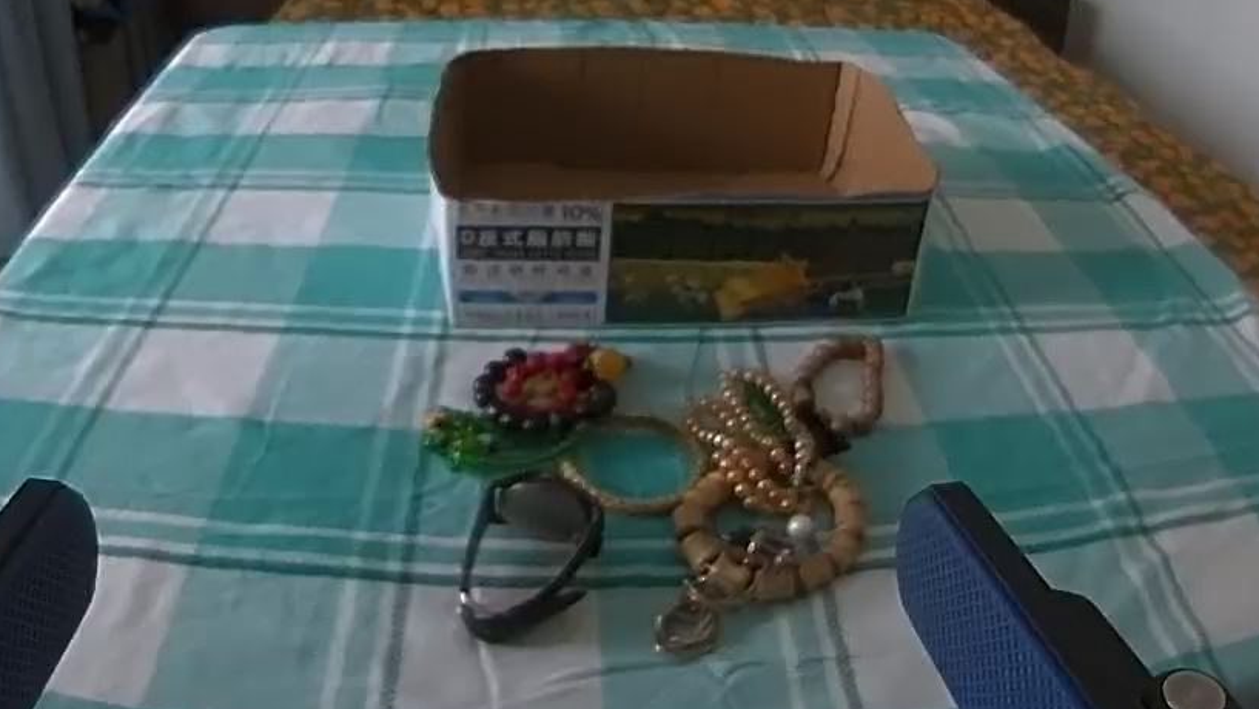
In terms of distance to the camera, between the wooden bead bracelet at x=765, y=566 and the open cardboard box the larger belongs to the open cardboard box.
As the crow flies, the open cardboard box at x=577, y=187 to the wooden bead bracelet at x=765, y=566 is 359 millimeters.
